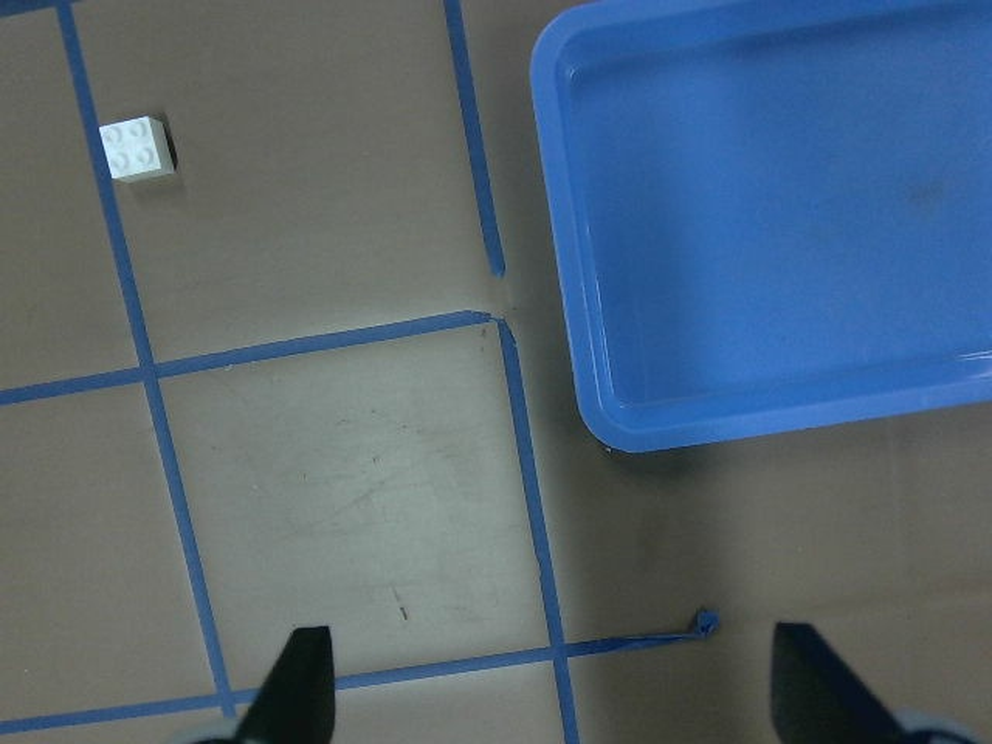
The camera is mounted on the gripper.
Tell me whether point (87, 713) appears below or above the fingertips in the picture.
In the picture, point (87, 713) is below the fingertips.
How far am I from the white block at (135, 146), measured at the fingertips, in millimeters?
It's 417 millimeters.
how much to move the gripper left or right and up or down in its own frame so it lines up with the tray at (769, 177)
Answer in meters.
Go 0.154 meters right and 0.147 meters up.
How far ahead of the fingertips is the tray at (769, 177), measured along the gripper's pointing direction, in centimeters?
31.0 centimeters.
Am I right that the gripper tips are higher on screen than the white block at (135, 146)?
No.
